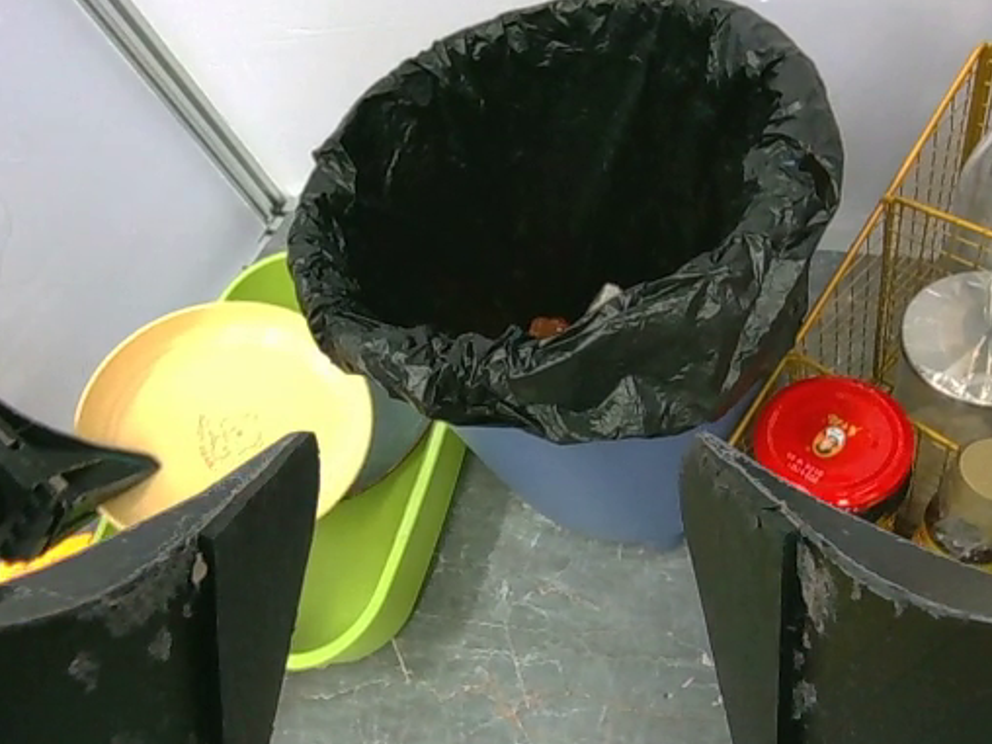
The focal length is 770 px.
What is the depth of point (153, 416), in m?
0.54
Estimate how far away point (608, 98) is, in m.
0.44
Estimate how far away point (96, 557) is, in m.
0.09
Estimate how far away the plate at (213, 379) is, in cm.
51.6
